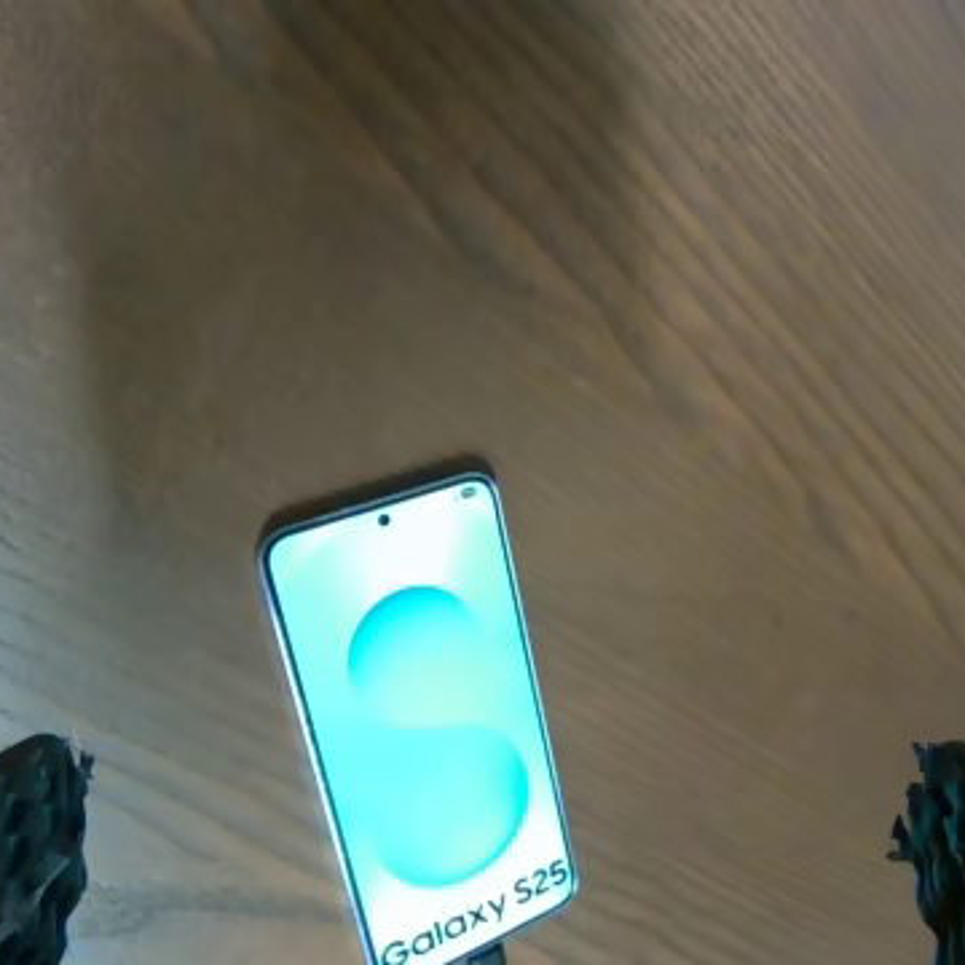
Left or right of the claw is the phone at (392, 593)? left
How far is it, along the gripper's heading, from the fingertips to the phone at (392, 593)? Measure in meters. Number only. 0.134
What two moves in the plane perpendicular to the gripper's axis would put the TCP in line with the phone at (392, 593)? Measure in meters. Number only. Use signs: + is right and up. -0.027, -0.062
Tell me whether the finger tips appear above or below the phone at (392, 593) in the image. below
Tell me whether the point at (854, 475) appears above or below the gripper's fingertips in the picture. above
